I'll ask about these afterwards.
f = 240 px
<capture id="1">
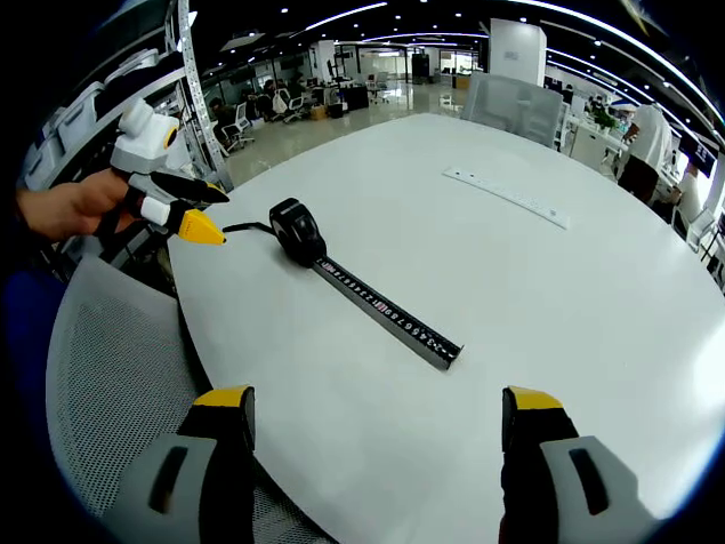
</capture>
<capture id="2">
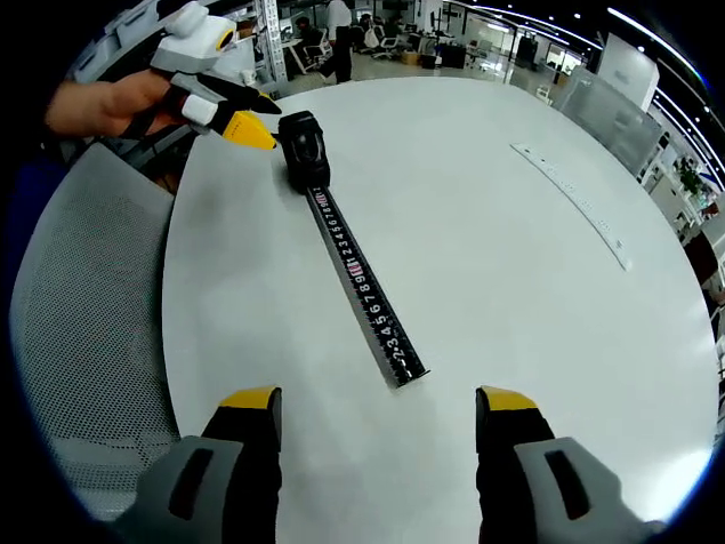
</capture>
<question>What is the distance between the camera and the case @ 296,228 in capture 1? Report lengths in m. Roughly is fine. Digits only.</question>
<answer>0.31</answer>
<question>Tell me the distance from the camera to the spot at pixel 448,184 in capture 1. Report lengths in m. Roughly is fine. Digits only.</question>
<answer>0.46</answer>
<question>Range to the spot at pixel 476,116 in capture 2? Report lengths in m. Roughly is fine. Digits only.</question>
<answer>0.40</answer>
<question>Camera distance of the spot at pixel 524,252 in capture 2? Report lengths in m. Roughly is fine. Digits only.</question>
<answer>0.22</answer>
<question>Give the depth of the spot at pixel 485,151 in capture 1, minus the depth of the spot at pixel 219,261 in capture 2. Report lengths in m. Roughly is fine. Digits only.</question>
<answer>0.36</answer>
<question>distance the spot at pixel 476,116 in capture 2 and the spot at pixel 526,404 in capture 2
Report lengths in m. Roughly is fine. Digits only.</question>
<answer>0.54</answer>
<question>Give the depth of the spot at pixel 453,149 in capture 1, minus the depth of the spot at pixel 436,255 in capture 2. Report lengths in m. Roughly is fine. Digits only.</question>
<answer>0.38</answer>
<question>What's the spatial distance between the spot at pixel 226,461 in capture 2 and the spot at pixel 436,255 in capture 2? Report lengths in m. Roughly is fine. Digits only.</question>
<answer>0.22</answer>
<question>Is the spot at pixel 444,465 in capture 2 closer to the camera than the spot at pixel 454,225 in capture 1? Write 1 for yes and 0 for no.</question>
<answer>1</answer>
